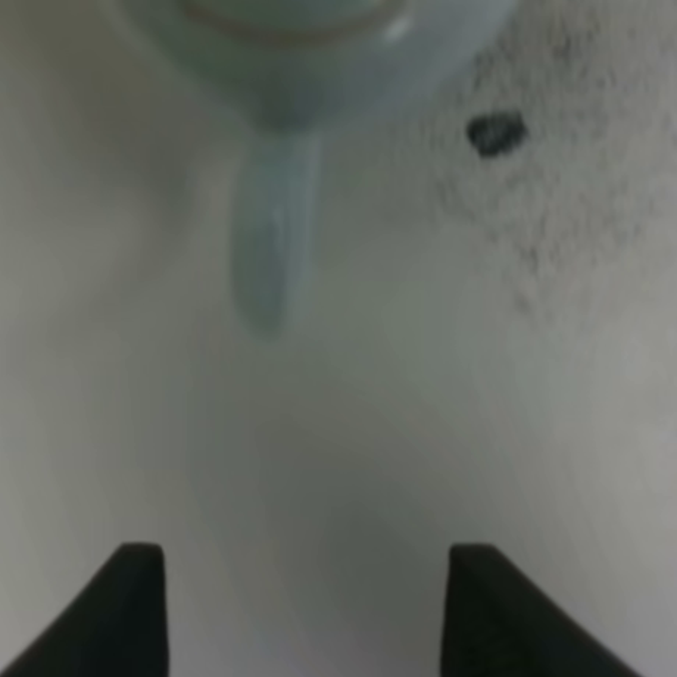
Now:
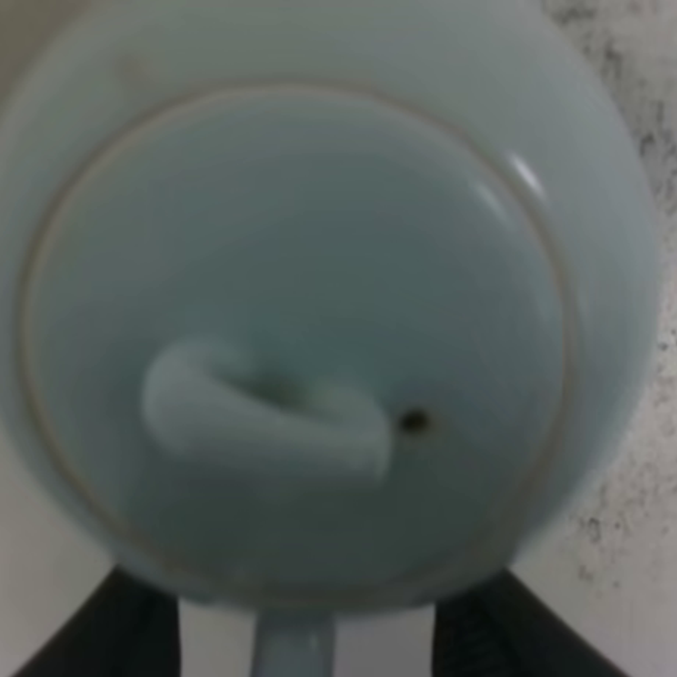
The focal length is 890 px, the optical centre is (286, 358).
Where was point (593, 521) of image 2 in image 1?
[533, 253]
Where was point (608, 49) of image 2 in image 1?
out of view
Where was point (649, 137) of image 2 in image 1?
out of view
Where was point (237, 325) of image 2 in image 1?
out of view
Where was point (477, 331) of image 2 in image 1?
out of view
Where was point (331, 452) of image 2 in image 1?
out of view
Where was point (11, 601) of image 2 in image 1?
[30, 303]
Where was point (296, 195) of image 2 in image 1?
out of view
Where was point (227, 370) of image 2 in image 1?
out of view
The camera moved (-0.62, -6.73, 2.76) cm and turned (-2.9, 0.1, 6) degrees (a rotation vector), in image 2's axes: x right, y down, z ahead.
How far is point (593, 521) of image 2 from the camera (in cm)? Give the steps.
Same point in image 1: (533, 253)
Lens distortion: small
Without the rotation = (533, 253) rotated by (2.9, -0.1, -6) degrees = (519, 182)
Parallax in y = 182 - 521 = -339 px
Pixels from centre = 182 - 358 = -176 px
Depth = (focal length × move down - pixels from centre × move ahead) / parallax = (890 × (-6.73) - (-176) × 2.76) / (-339) = (-5989.7 - (-485.76)) / (-339) = -5503.94 / (-339) = 16.2 cm
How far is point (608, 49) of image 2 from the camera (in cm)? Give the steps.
Same point in image 1: out of view, so can't triangulate
Depth by eye ≈ 13.4 cm
